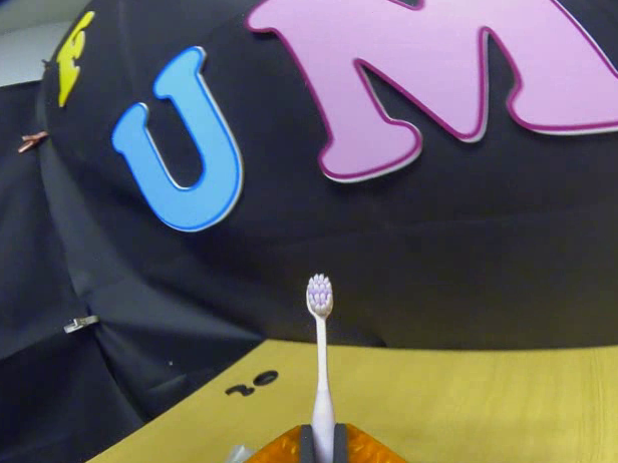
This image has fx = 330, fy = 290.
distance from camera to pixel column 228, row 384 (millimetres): 558
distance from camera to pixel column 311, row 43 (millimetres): 310
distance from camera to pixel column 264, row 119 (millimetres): 393
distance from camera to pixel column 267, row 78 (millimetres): 359
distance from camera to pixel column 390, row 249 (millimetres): 405
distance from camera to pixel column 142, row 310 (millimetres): 735
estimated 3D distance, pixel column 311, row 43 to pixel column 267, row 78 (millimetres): 77
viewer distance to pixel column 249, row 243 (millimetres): 532
